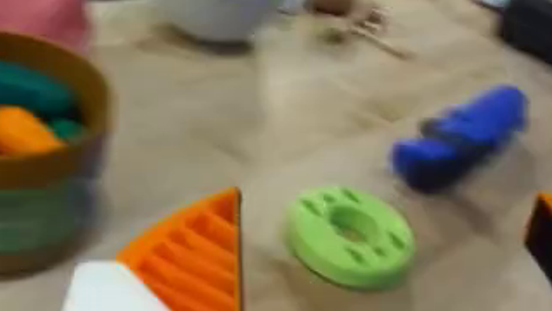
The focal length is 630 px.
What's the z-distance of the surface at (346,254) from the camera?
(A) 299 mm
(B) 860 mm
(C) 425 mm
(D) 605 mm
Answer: (C)
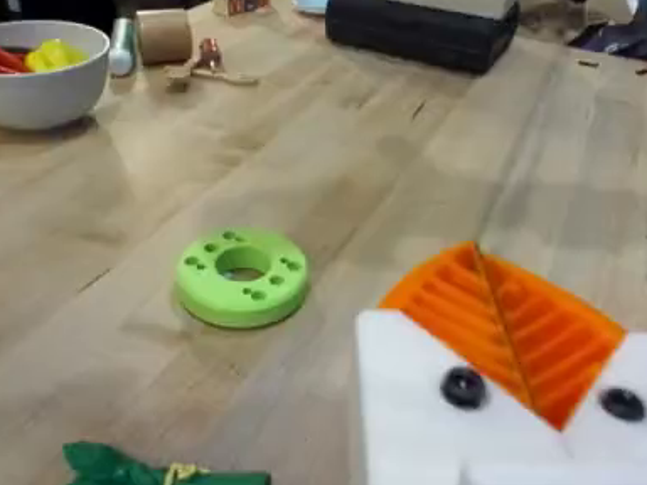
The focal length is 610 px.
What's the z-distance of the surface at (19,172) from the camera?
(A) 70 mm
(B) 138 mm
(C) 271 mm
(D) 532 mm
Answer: (D)
